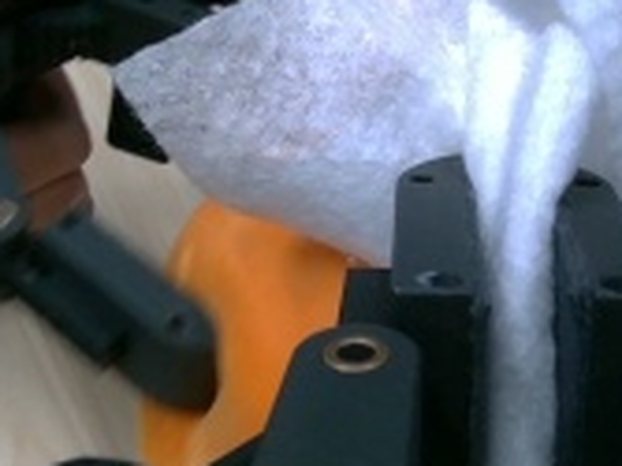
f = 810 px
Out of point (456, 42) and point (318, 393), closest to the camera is point (318, 393).
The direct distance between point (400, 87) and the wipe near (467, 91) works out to one centimetre.
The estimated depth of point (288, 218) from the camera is twelve centimetres.
